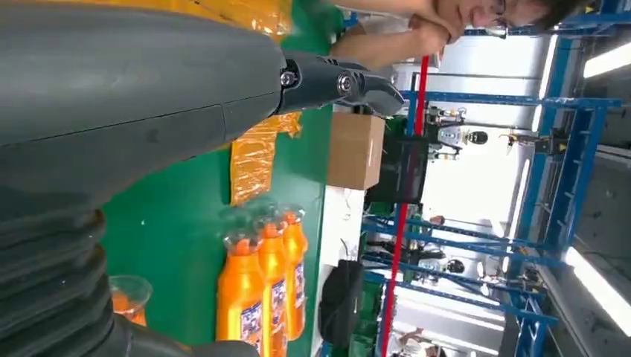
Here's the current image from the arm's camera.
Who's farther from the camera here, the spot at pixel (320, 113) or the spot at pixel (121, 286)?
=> spot at pixel (320, 113)
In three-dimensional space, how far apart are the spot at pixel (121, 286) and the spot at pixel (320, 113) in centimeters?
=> 58.4
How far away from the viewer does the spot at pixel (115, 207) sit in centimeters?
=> 31.2
